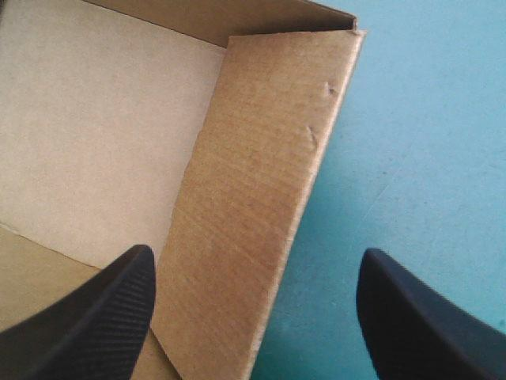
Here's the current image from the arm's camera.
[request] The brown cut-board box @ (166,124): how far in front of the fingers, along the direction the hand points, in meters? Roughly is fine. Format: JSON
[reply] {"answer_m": 0.16}
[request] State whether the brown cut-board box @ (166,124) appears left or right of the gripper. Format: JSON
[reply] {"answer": "left"}
